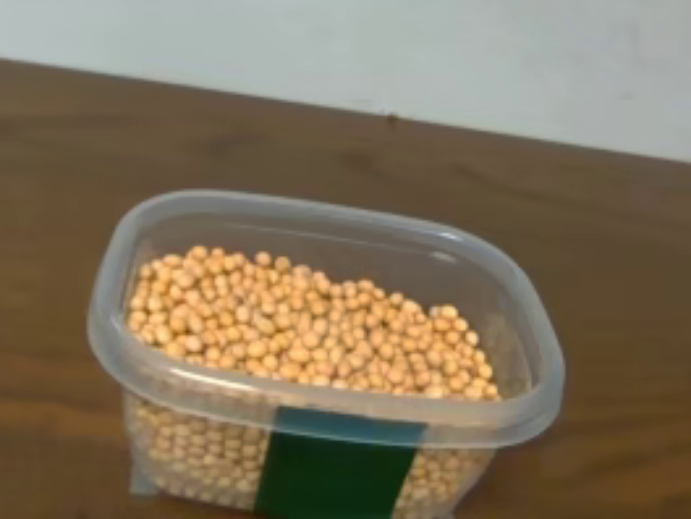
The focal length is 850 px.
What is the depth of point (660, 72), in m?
0.599
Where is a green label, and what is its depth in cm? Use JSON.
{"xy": [336, 457], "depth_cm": 26.8}
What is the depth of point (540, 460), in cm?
34.2
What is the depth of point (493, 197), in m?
0.534
